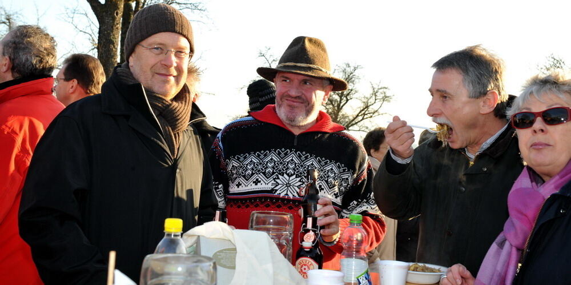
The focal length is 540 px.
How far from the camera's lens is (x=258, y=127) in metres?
3.97

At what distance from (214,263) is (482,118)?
236 centimetres

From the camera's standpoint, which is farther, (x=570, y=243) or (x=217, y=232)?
(x=570, y=243)

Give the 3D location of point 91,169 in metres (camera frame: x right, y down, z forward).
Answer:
(-0.98, 0.14, 2.71)

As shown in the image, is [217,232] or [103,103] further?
[103,103]

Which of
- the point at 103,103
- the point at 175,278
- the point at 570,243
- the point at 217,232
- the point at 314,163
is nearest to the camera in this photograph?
the point at 175,278

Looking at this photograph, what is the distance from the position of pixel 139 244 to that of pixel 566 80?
7.70 ft

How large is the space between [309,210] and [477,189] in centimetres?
110

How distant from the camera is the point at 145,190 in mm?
2814

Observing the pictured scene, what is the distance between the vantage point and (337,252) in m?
3.61

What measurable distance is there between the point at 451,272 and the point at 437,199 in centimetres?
99

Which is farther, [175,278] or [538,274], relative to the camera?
[538,274]

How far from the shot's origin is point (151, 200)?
282cm

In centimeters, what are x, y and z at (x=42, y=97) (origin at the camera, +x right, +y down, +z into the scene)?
(-178, -33, 394)

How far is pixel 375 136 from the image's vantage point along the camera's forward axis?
7.54 metres

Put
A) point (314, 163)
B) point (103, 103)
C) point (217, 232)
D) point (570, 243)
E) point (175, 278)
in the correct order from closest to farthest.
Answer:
point (175, 278)
point (217, 232)
point (570, 243)
point (103, 103)
point (314, 163)

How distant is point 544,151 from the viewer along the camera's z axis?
2.69 metres

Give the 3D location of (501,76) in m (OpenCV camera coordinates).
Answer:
(1.41, -0.43, 3.52)

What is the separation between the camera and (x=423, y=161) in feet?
12.3

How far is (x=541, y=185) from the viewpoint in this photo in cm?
276

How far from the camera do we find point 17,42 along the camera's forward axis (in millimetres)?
4117

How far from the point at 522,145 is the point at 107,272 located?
213 cm

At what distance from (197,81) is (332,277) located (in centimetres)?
365
